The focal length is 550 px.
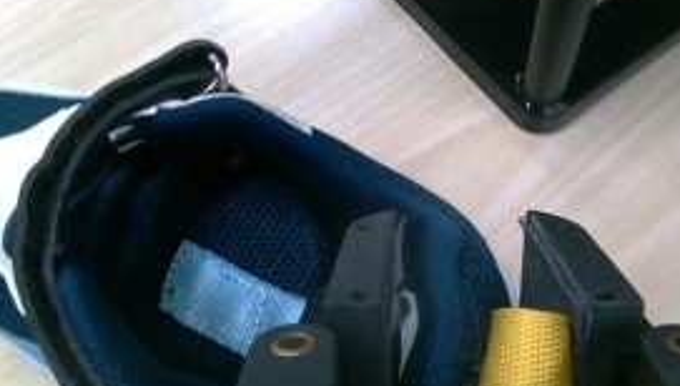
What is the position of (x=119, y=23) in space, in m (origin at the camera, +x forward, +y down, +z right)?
(0.257, -0.074, -0.095)

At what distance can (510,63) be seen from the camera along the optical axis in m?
0.200

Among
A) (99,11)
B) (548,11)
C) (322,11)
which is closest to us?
(548,11)

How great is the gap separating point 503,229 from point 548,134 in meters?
0.043

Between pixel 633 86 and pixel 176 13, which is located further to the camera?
pixel 176 13

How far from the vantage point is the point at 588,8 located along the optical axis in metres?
0.150

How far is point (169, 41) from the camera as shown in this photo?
248mm

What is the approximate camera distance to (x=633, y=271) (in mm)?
174

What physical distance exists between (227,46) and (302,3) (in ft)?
0.123

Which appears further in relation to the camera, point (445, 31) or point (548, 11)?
point (445, 31)

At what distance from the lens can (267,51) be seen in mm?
238

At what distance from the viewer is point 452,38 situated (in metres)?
0.212

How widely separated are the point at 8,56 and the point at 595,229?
255 mm

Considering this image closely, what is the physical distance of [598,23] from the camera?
0.659 feet

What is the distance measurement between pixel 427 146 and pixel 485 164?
0.90 inches

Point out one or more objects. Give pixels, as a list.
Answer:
- dark blue mesh shoe [191, 286]

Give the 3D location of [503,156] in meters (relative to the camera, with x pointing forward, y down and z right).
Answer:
(0.200, -0.014, 0.061)

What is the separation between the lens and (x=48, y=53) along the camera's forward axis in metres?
0.256
